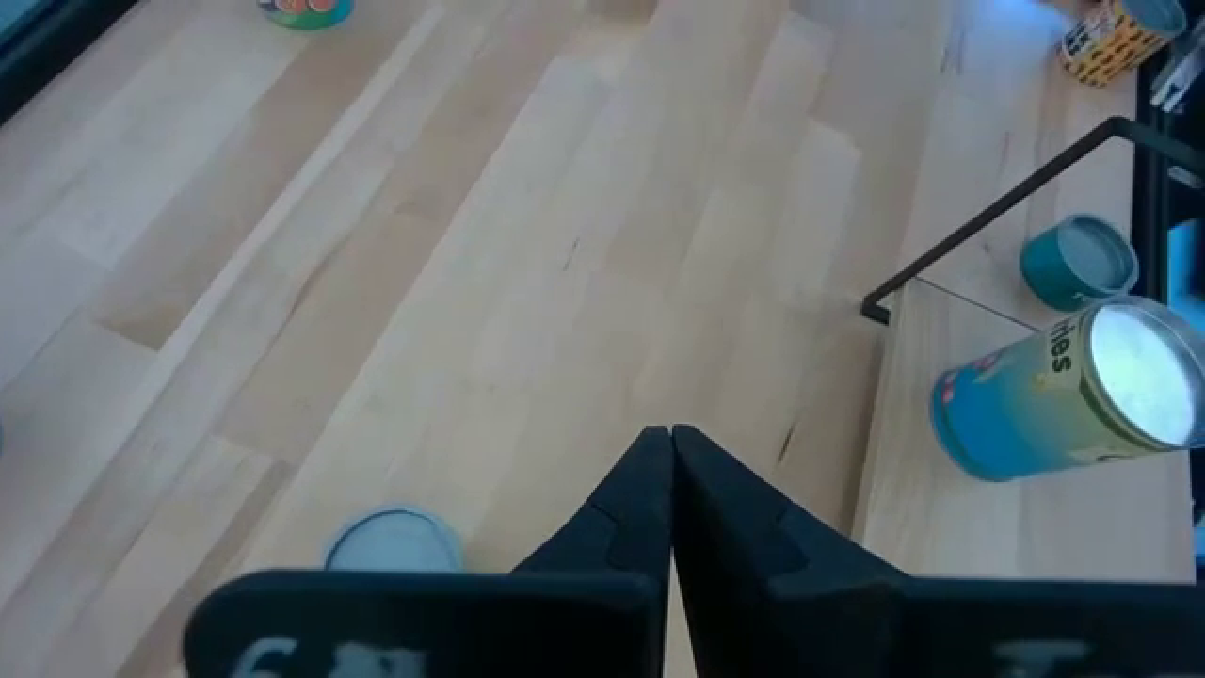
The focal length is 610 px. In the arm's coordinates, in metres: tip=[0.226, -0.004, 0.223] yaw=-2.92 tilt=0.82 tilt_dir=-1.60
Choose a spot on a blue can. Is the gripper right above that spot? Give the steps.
Blue can: at (1062, 387)
Where the gripper would land: (515, 566)
Error right in the image ~ 0.221 m
Error up in the image ~ 0.067 m
Image right, in the arm's axes = (cos(yaw), sin(yaw)) = (cos(-2.92), sin(-2.92)) = (-0.976, -0.220)
Image up, in the arm's axes = (-sin(yaw), cos(yaw)) = (0.220, -0.976)
Move = error right * image right + error up * image up = 0.221 * (-0.976, -0.220) + 0.067 * (0.220, -0.976) = (-0.201, -0.114) m
New position = tip + move = (0.226, -0.004) + (-0.201, -0.114) = (0.025, -0.118) m
Distance to move = sqrt((-0.201)**2 + (-0.114)**2) = 0.231 m
Lined up (within 0.02 m)? 0.231 >= 0.02, so no
